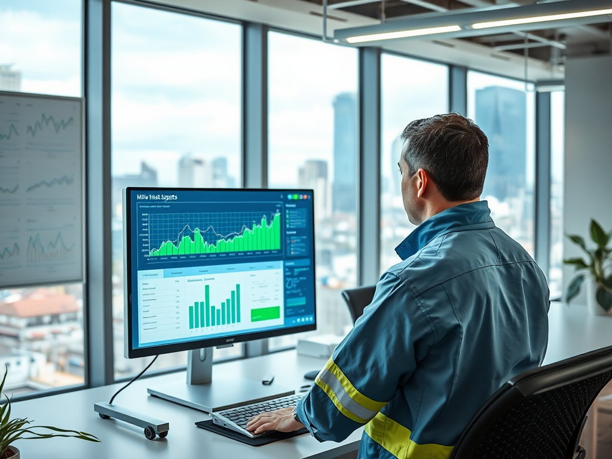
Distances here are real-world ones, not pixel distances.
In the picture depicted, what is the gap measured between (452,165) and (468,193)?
8 cm

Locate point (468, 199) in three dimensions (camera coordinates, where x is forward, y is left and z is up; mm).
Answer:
(1462, -366, 68)

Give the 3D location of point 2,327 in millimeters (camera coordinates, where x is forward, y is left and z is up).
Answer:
(3209, 1499, -482)

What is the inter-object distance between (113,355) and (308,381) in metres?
1.68

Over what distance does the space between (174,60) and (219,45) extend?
354mm

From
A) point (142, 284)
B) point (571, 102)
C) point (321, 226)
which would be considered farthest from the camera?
point (571, 102)

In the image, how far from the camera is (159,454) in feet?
5.00

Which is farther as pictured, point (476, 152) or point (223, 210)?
point (223, 210)

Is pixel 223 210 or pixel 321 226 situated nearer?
pixel 223 210

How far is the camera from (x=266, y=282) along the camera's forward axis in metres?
2.04

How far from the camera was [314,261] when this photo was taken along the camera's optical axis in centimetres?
216

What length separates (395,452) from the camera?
1.35 metres

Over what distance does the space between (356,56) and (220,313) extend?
3461mm

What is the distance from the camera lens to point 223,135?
13.6ft

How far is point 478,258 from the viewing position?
1.35 meters

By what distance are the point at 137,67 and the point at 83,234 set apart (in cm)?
105

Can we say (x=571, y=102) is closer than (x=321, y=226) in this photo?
No

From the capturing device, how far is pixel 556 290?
739cm

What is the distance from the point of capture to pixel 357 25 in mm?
4438

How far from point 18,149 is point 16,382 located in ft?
3.85

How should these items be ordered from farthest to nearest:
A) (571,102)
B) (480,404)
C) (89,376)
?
(571,102)
(89,376)
(480,404)

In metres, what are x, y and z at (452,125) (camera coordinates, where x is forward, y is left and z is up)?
(1.43, -0.32, 0.23)

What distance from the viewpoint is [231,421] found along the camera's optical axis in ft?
5.50
